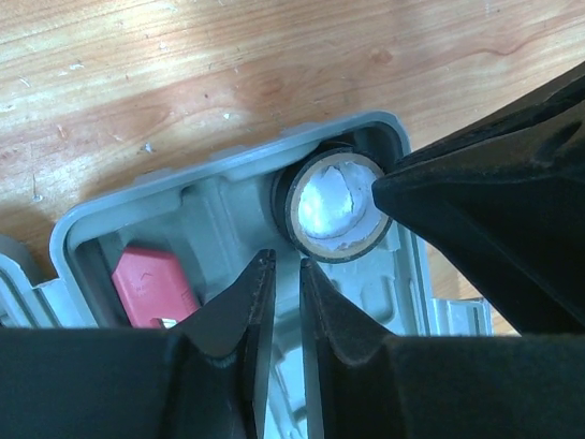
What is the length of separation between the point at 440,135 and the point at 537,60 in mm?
56

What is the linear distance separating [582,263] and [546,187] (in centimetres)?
2.1

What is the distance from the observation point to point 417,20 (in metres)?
0.160

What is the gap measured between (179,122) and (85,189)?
0.039 m

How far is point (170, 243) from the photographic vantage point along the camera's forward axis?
0.495ft

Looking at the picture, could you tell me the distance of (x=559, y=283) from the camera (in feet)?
0.300

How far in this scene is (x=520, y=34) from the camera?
176 millimetres

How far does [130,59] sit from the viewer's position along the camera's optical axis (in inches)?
5.26

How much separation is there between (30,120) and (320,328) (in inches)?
4.47

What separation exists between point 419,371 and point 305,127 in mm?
120

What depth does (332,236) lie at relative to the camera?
155 millimetres

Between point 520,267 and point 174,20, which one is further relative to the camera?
point 174,20

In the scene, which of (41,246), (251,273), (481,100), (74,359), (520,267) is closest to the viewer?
(74,359)

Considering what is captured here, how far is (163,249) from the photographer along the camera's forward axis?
0.494 ft

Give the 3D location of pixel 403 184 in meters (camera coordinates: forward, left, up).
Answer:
(0.122, -0.032, 0.010)

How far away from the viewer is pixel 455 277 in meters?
0.205

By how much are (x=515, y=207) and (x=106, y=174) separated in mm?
124

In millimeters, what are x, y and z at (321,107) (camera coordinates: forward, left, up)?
(159, -11, 42)

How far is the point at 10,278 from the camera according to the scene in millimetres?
121

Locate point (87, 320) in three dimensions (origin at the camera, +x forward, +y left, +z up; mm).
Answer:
(132, 65, -32)

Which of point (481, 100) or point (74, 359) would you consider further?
point (481, 100)

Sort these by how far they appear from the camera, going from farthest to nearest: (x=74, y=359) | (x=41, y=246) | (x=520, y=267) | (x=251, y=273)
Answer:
(x=41, y=246), (x=251, y=273), (x=520, y=267), (x=74, y=359)

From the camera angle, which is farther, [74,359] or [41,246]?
[41,246]
